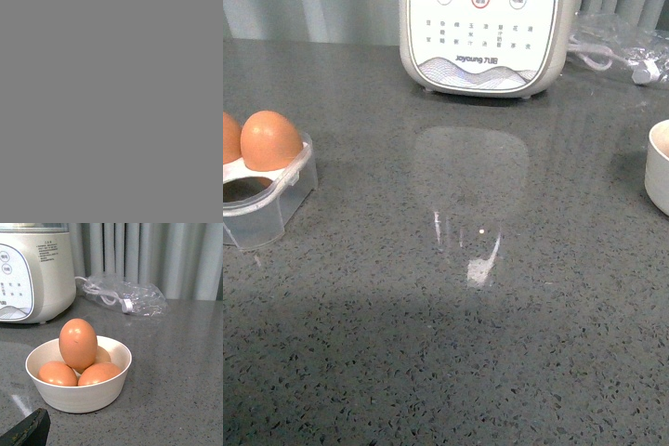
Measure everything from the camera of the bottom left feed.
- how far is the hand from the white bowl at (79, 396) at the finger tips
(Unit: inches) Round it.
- 5 in
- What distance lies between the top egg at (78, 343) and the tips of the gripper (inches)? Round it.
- 6 in
